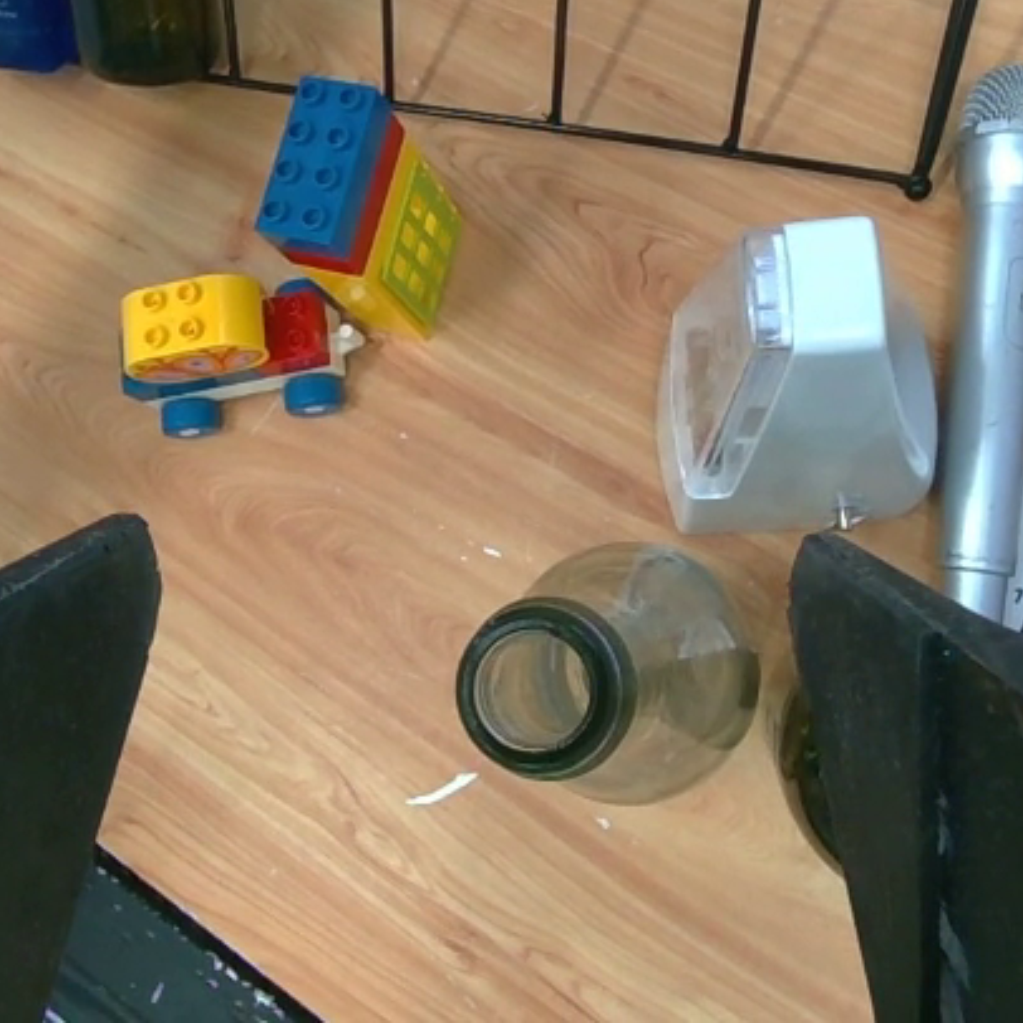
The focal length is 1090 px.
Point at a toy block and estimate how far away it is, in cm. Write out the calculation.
Position in the image: (190, 318)
Opposite edges: (122, 336), (260, 320)
Size in the image = √((260 − 122)² + (336 − 320)²) = 139 px
Actual size ≈ 5.9 cm
Depth = focal length × actual size / size in the image = 1090 × 5.9 / 139 = 46.3 cm
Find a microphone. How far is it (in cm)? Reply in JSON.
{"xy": [1014, 127], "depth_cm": 44.0}
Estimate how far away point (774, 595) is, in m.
0.465
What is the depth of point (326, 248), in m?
0.399
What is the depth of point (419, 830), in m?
0.474
